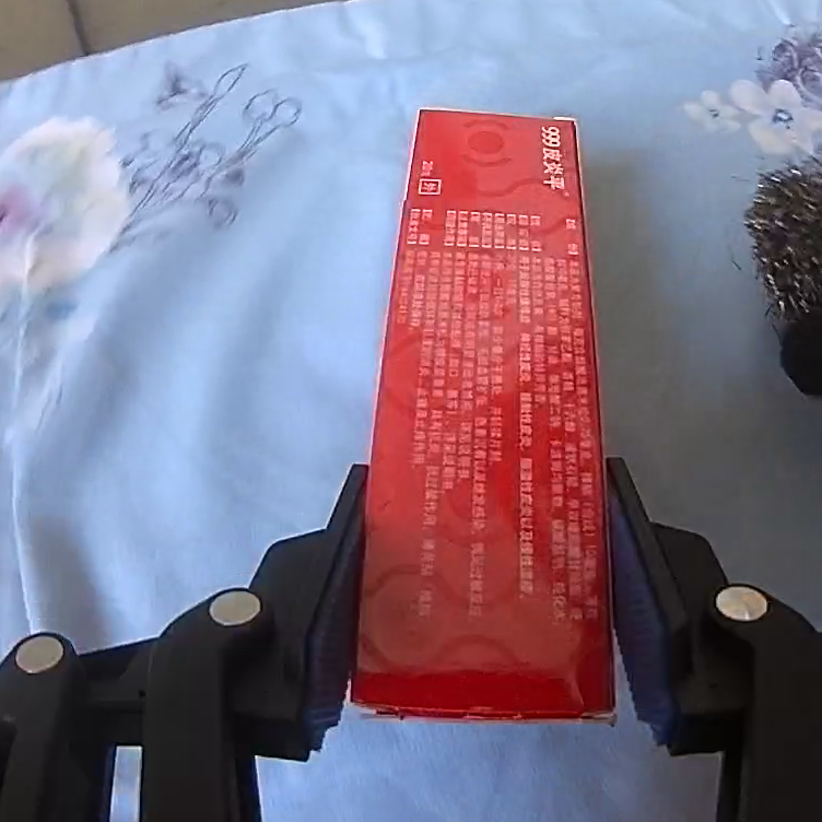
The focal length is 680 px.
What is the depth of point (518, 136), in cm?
16.1
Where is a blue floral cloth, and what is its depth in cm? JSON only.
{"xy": [164, 238], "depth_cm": 18.5}
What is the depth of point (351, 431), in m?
0.156
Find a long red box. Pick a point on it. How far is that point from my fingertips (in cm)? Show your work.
Where the fingertips would meet: at (490, 489), depth ~ 13.1 cm
Long red box: at (485, 579), depth ~ 9.9 cm
Ahead = object depth - fingertip depth = 9.9 - 13.1 = -3.2 cm
Right of the fingertips ~ -0.1 cm
Down from the fingertips ~ 0.7 cm
Distance = sqrt(ahead**2 + right**2 + down**2) = sqrt((-3.2)**2 + (-0.1)**2 + 0.7**2) = 3.3 cm
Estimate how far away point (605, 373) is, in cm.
17.2
